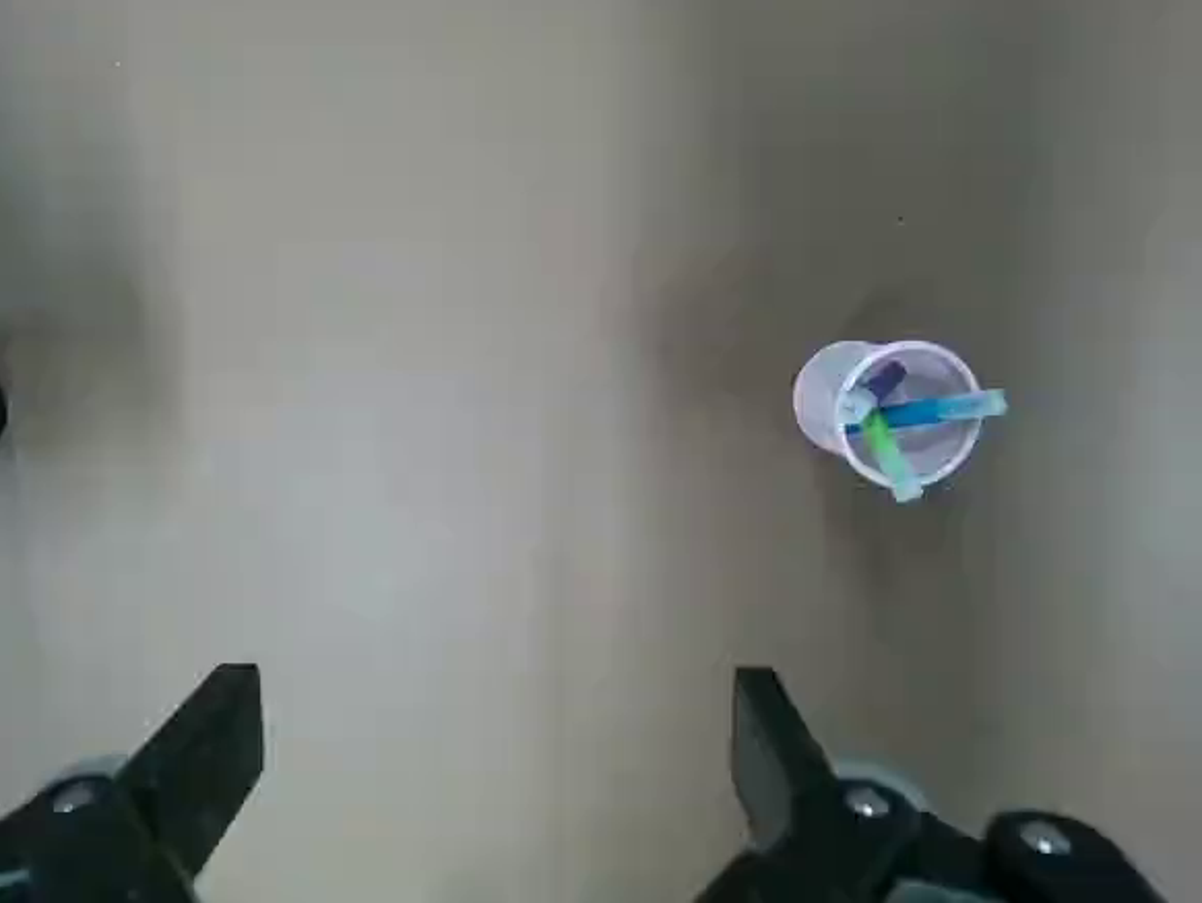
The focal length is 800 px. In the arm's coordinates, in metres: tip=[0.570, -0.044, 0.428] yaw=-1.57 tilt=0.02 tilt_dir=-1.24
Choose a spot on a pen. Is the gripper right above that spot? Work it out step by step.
Pen: pixel (924, 410)
Where the gripper would land: (532, 417)
Error right in the image ≈ 0.246 m
Error up in the image ≈ 0.012 m
Image right, in the arm's axes = (cos(yaw), sin(yaw)) = (cos(-1.57), sin(-1.57)) = (0.001, -1.000)
Image up, in the arm's axes = (-sin(yaw), cos(yaw)) = (1.000, 0.001)
Move = error right × image right + error up × image up = 0.246 × (0.001, -1.000) + 0.012 × (1.000, 0.001) = (0.012, -0.246) m
Target = tip + move = (0.570, -0.044) + (0.012, -0.246) = (0.582, -0.290) m
Length of the move = √(0.012² + (-0.246)²) = 0.246 m
Lined up (within 0.02 m)? 0.246 ≥ 0.02, so no
